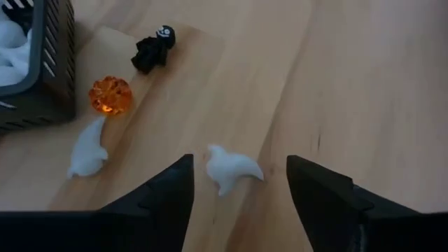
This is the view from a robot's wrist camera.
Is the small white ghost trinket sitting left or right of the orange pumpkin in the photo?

right

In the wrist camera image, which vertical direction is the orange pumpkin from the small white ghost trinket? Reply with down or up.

up

